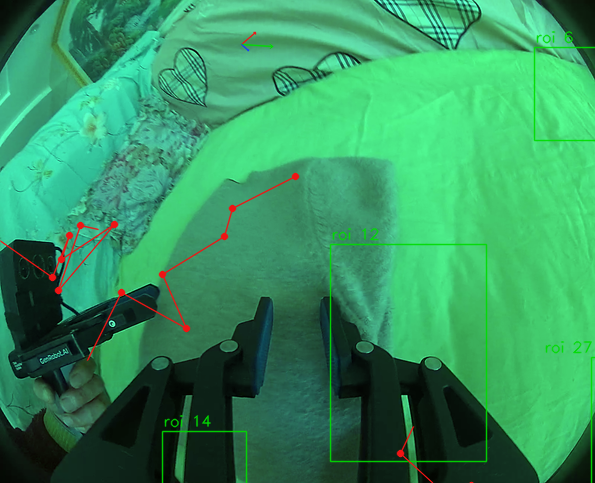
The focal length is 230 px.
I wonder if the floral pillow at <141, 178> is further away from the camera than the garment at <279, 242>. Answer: yes
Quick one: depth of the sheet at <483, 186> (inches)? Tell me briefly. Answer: Maybe 6.2 inches.
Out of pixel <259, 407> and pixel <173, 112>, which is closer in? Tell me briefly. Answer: Pixel <259, 407> is the nearer one.
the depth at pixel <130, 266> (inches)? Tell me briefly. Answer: I'd say 17.3 inches.
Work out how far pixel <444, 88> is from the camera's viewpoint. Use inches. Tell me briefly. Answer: Maybe 8.8 inches.
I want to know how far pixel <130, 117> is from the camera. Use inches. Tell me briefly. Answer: Approximately 18.9 inches.
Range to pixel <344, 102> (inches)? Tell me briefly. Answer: 12.4 inches.
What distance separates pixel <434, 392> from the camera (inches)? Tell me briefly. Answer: Pixel <434, 392> sits about 2.0 inches away.
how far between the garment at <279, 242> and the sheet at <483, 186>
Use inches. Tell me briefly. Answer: About 7.8 inches apart.
